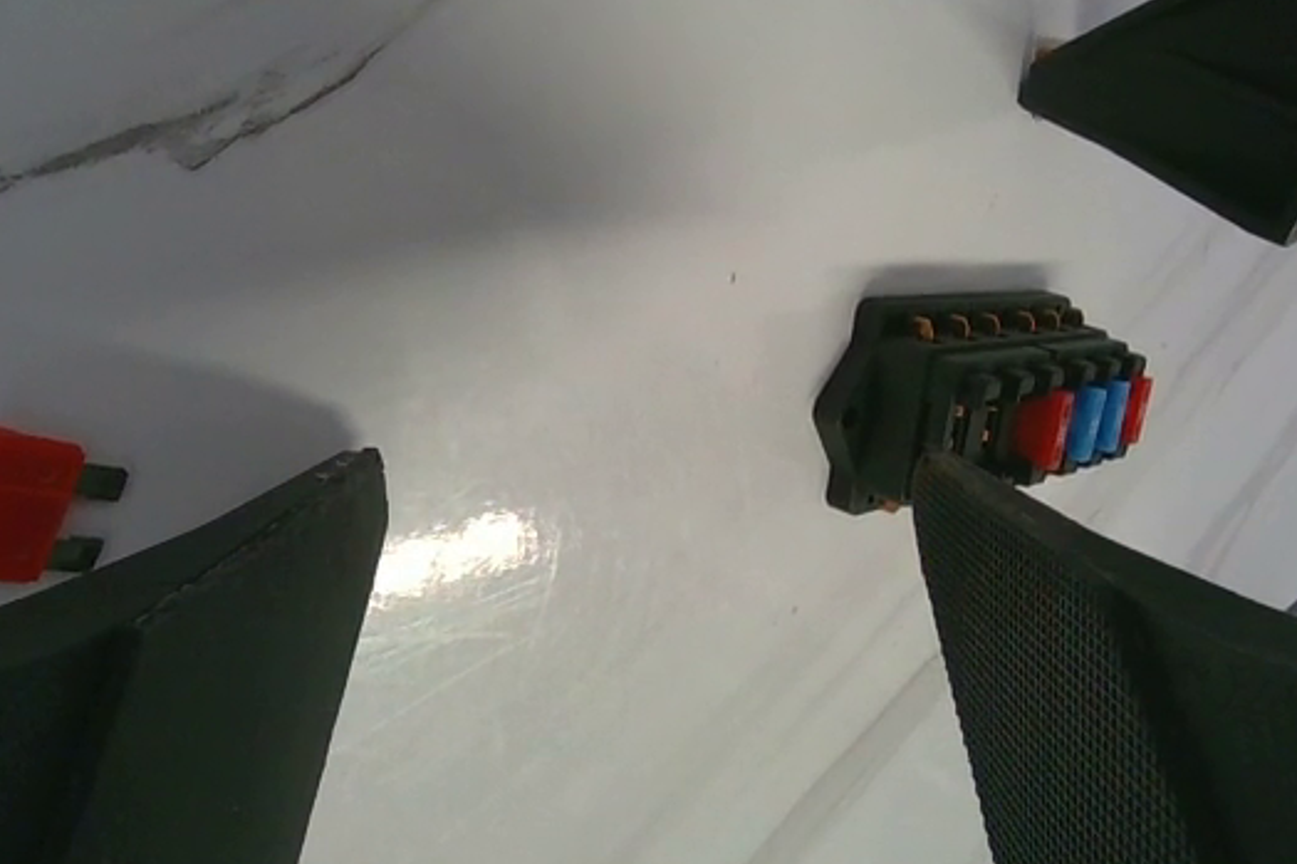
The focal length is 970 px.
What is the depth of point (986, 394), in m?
0.221
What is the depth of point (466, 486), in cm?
16.8
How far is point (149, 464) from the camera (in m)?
0.132
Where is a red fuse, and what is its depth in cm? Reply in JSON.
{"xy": [16, 488], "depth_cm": 12.0}
